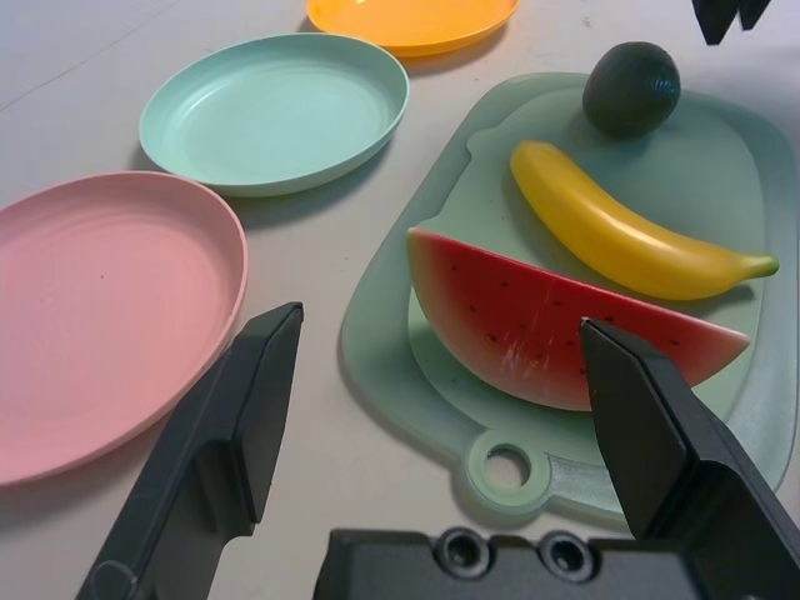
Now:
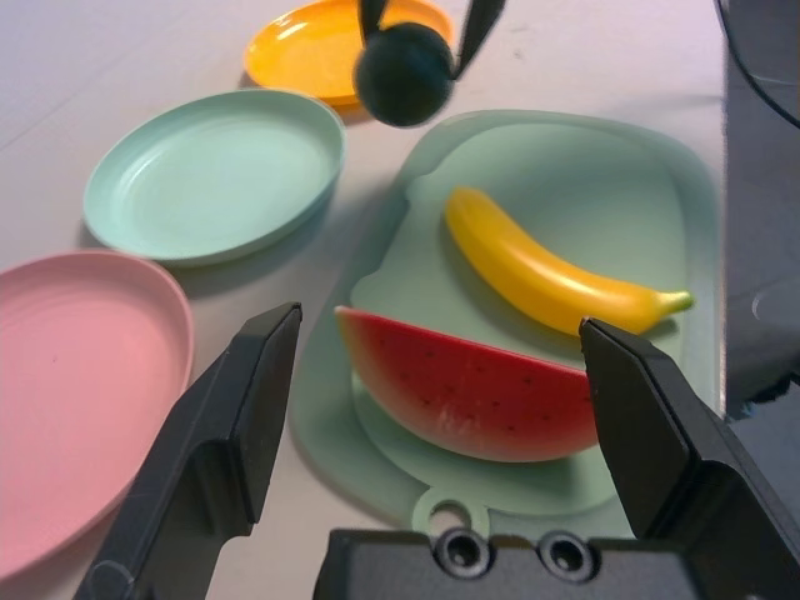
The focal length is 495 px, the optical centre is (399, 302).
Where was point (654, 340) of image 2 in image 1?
[730, 306]
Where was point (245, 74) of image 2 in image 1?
[307, 18]
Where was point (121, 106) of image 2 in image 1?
[179, 45]
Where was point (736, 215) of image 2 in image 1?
hidden
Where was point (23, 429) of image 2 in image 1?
[71, 339]
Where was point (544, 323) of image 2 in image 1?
[613, 278]
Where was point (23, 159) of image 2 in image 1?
[80, 88]
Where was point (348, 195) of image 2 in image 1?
[407, 143]
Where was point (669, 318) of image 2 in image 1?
[747, 283]
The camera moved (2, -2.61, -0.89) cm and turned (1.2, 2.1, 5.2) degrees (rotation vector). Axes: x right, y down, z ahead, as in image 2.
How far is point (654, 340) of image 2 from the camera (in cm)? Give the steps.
Same point in image 1: (730, 306)
Lens distortion: small
With the camera's turn undone = (730, 306) rotated by (-1.2, -2.1, -5.2) degrees = (704, 288)
Parallax in y = 288 - 340 = -52 px
Pixels from centre = 288 - 302 = -14 px
Depth = (focal length * move down - pixels from centre * move ahead) / parallax = (495 * (-2.61) - (-14) * (-0.89)) / (-52) = (-1291.95 - 12.46) / (-52) = -1304.41 / (-52) = 25.1 cm
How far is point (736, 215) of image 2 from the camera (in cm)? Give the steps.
Same point in image 1: hidden, so can't triangulate
Depth: about 121.9 cm
